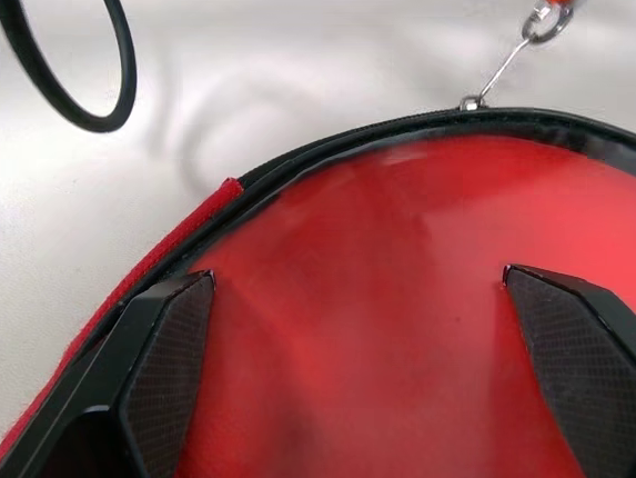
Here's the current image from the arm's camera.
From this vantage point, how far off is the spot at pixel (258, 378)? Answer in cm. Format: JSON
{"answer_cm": 9.2}
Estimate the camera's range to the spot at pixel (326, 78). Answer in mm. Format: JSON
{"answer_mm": 191}
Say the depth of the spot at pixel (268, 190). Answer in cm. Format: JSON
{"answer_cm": 11.3}
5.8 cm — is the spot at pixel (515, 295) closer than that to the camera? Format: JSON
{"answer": false}
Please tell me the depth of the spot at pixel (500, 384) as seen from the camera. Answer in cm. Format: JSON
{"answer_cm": 9.2}
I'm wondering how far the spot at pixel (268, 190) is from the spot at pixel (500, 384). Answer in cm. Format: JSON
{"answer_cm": 7.0}
